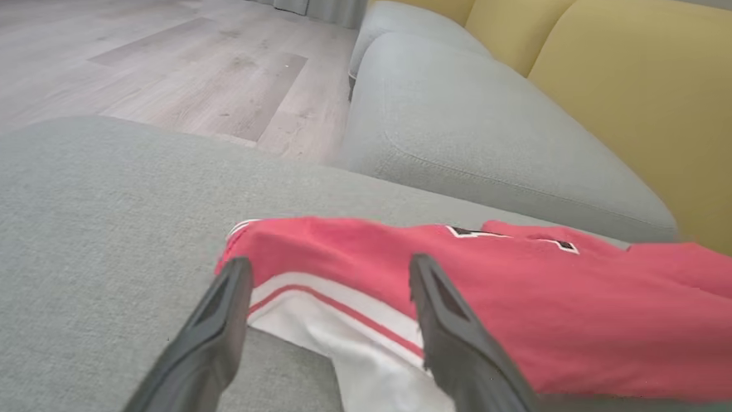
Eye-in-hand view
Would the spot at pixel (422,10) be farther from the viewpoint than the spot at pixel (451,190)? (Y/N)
Y
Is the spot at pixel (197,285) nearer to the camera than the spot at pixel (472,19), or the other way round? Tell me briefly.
The spot at pixel (197,285).
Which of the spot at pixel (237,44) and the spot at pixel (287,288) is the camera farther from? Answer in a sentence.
I think the spot at pixel (237,44).
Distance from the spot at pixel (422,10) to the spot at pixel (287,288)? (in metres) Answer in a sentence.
I get 2.62 m.
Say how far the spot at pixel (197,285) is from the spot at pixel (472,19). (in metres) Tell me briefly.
Roughly 2.66 m.
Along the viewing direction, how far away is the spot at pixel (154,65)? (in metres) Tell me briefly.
Around 1.57 m.
